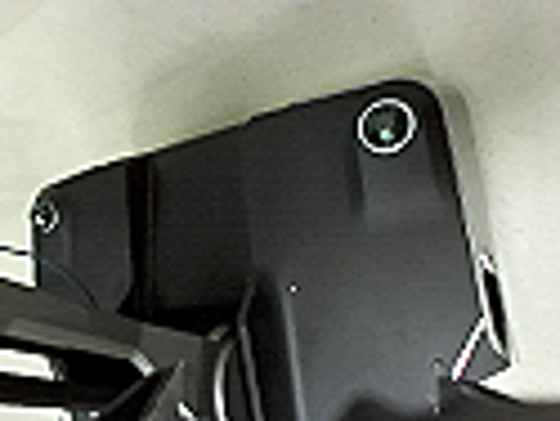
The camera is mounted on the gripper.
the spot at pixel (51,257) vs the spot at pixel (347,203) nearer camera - The spot at pixel (347,203).
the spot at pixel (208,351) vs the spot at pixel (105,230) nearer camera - The spot at pixel (208,351).
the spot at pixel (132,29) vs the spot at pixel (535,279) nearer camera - The spot at pixel (535,279).
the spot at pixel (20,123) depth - 1.066 m.
